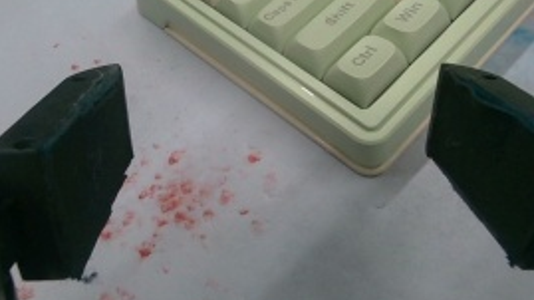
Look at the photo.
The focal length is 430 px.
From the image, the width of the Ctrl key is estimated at 22 mm.
